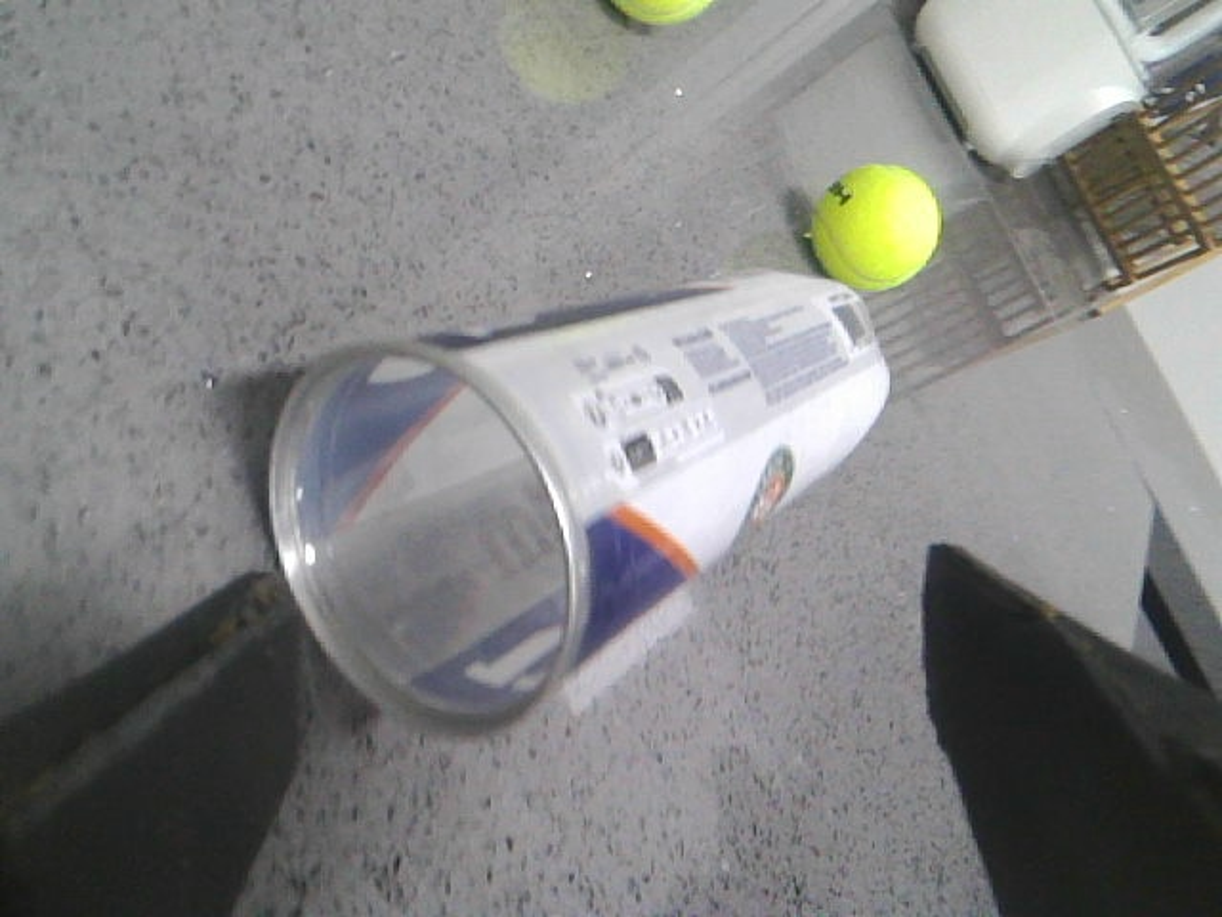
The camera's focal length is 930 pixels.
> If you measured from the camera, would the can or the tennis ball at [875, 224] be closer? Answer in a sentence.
Looking at the can and the tennis ball at [875, 224], what sits nearer the lens is the can.
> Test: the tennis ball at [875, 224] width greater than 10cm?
no
